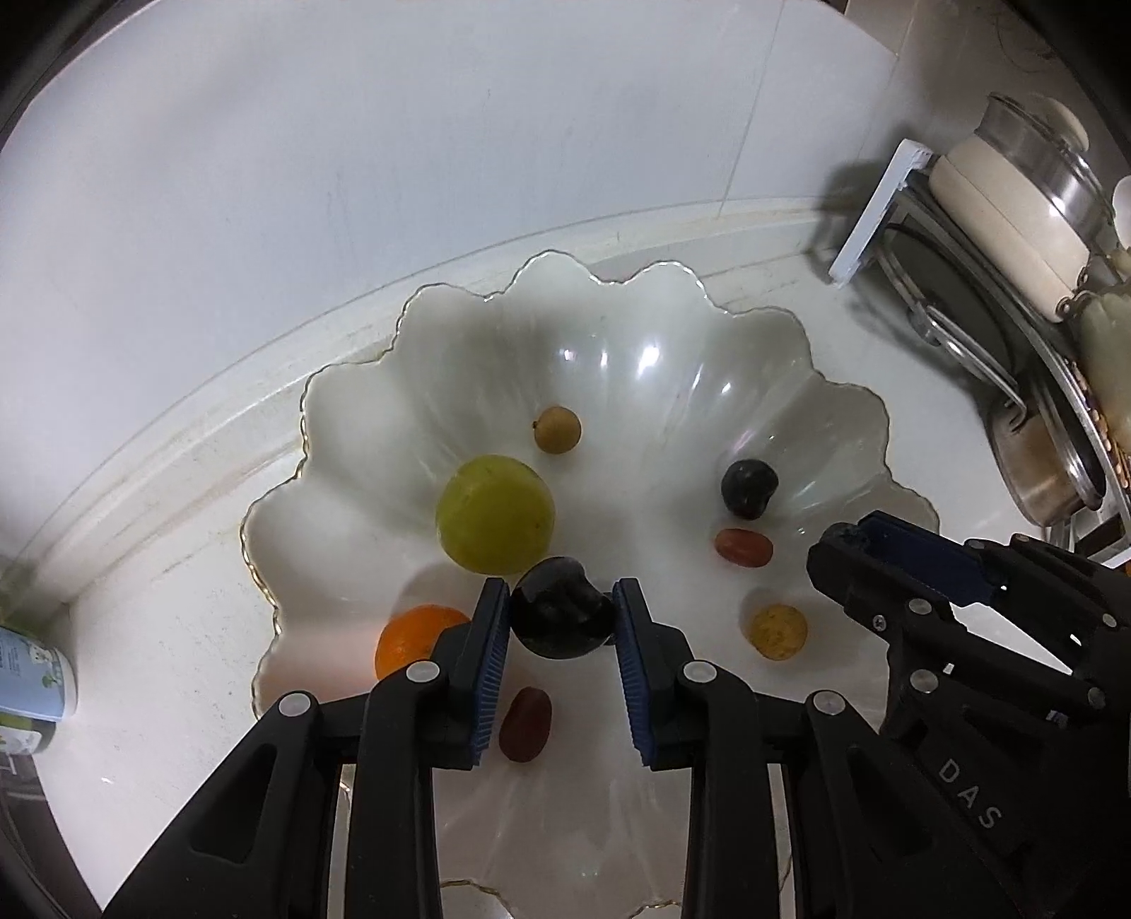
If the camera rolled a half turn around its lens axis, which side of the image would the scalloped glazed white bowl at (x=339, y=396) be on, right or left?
right
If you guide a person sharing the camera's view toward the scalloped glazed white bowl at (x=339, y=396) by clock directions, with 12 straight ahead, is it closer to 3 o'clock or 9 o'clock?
9 o'clock
